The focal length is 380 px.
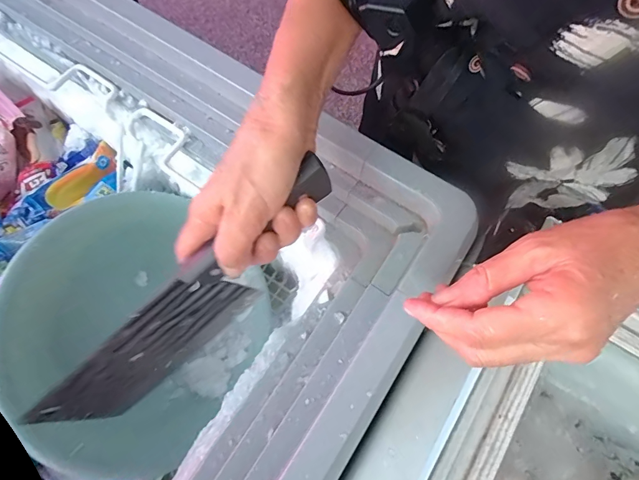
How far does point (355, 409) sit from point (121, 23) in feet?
1.341

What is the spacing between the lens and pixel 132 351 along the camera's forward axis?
29.6 centimetres

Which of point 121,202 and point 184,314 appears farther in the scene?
point 121,202

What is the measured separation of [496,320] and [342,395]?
11.2 centimetres

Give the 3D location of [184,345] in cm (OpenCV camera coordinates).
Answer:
(-11.6, 9.0, 32.4)

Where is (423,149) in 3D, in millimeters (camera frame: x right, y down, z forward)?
(96, -83, 348)

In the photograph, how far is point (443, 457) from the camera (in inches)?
11.30

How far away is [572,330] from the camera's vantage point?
0.171 meters

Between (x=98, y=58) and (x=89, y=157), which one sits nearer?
(x=98, y=58)

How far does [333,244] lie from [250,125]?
0.159m

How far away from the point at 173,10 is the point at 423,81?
150.8 centimetres

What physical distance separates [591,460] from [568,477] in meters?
0.039

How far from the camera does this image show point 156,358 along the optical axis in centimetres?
31.9

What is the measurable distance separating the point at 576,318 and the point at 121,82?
1.461 feet

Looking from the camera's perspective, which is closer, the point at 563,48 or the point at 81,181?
the point at 563,48

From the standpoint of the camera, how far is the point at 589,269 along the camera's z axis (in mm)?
181

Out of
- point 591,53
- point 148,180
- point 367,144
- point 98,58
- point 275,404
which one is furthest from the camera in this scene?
point 148,180

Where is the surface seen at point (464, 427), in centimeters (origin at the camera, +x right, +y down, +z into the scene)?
(11.3, 14.6, 29.6)

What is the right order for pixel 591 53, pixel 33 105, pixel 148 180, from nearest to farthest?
1. pixel 591 53
2. pixel 148 180
3. pixel 33 105

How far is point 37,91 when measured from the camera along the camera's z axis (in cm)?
50.7

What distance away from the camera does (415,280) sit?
274mm

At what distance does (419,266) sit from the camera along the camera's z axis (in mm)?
280

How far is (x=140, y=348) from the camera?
0.299m
